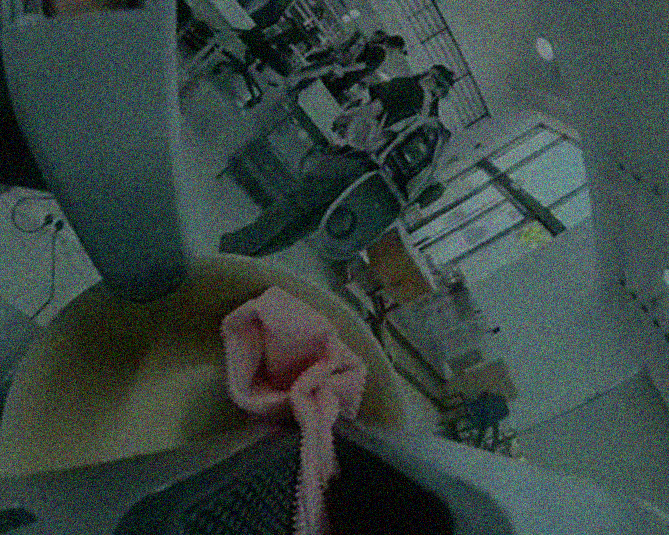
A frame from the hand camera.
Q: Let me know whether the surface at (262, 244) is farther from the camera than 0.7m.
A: yes
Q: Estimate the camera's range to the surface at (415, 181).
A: 1.48m
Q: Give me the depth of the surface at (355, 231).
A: 1.52m
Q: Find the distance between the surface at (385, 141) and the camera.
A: 1.42m
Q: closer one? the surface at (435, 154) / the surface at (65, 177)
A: the surface at (65, 177)
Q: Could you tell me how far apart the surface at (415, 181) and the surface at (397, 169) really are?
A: 0.11m
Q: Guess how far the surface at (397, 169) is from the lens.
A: 1.45m
